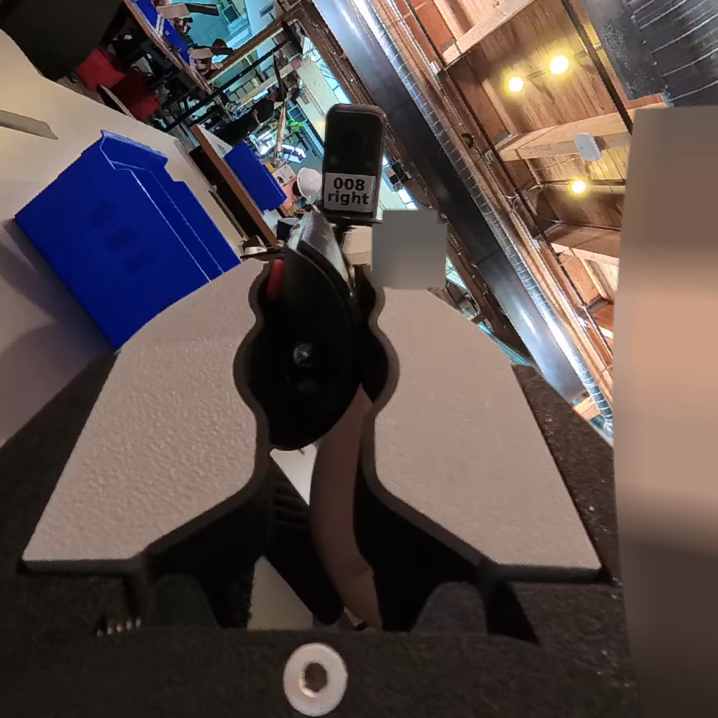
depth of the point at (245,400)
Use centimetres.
8.5
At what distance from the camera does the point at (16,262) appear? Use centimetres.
37.2
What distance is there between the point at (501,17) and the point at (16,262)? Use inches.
190.1
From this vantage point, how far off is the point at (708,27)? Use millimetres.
2140
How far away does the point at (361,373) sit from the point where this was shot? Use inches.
4.4
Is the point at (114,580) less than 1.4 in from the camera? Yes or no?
no
